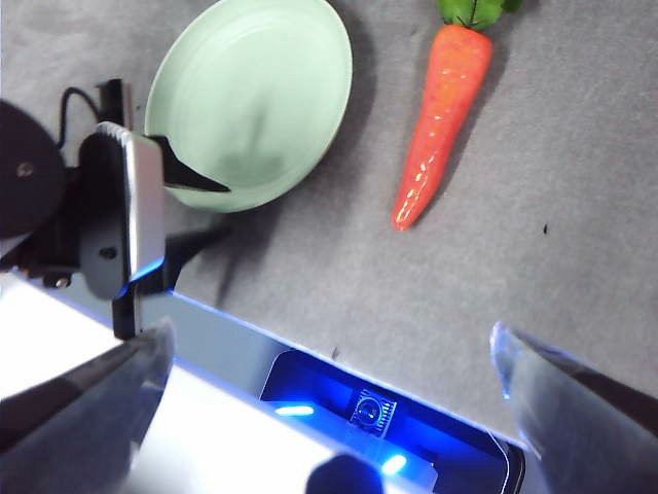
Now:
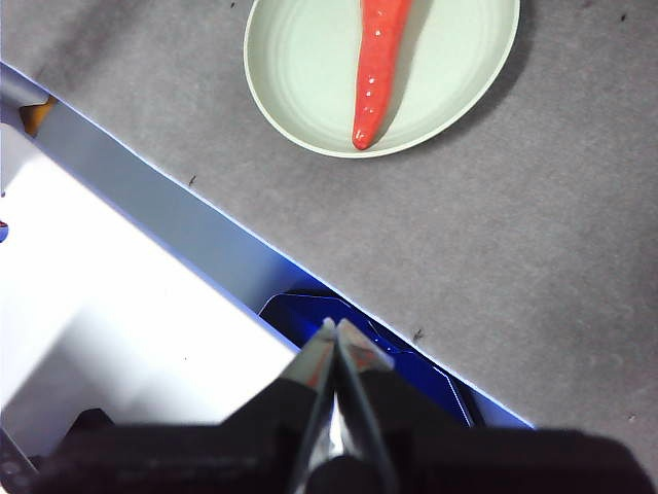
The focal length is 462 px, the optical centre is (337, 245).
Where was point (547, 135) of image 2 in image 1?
[404, 150]
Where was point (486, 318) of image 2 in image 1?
[388, 322]
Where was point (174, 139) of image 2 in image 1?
hidden
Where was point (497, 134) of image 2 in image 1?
[364, 159]
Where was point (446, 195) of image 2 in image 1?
[335, 222]
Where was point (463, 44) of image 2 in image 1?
[321, 92]
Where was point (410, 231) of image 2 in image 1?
[312, 261]
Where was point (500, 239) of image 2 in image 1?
[384, 249]
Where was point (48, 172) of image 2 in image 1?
[14, 287]
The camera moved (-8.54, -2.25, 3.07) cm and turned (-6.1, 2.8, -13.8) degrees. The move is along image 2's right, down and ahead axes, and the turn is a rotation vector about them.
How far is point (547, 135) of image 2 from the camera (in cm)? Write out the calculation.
Same point in image 1: (404, 150)
Lens distortion: small
Without the rotation = (404, 150) rotated by (6.1, -2.8, 13.8) degrees = (410, 115)
Parallax in x = 410 − 547 = -137 px
Pixels from centre = 410 − 337 = 73 px
Depth = (focal length × move right − pixels from centre × move ahead) / parallax = (462 × (-8.54) − 73 × 3.07) / (-137) = (-3945.48 − 224.11) / (-137) = -4169.59 / (-137) = 30.4 cm
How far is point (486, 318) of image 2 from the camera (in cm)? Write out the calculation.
Same point in image 1: (388, 322)
Lens distortion: small
Without the rotation = (388, 322) rotated by (6.1, -2.8, 13.8) degrees = (351, 279)
Parallax in x = 351 − 486 = -135 px
Pixels from centre = 351 − 337 = 14 px
Depth = (focal length × move right − pixels from centre × move ahead) / parallax = (462 × (-8.54) − 14 × 3.07) / (-135) = (-3945.48 − 42.98) / (-135) = -3988.46 / (-135) = 29.5 cm
